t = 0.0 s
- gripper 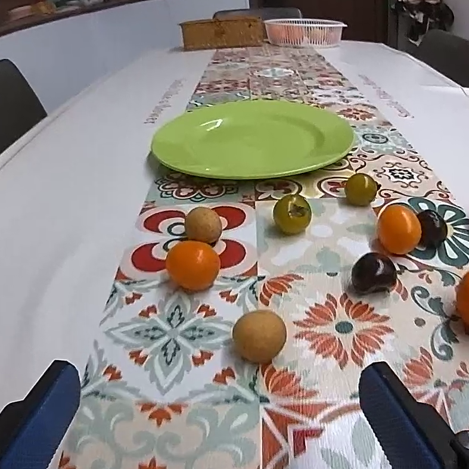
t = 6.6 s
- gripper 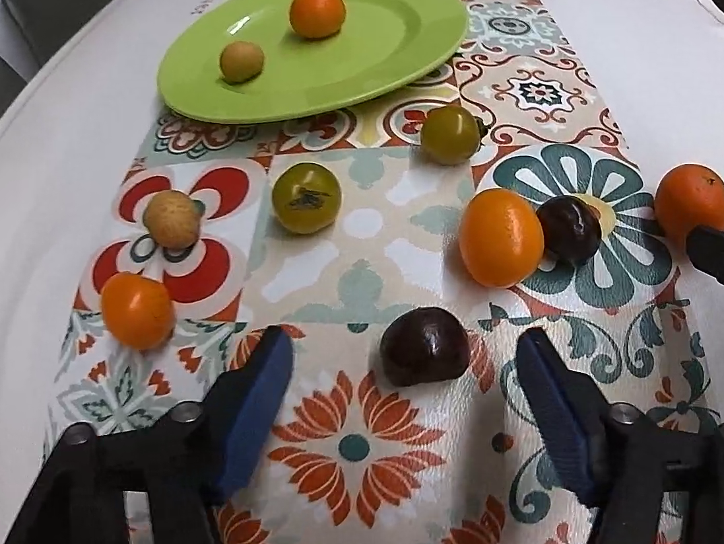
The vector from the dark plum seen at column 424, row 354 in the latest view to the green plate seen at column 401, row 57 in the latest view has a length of 0.175 m.
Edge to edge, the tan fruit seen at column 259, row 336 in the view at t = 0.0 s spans 0.027 m.
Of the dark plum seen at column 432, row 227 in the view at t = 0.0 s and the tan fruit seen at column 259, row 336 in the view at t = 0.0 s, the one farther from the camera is the dark plum.
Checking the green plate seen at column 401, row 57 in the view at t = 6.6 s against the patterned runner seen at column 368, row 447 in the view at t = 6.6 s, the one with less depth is the patterned runner.
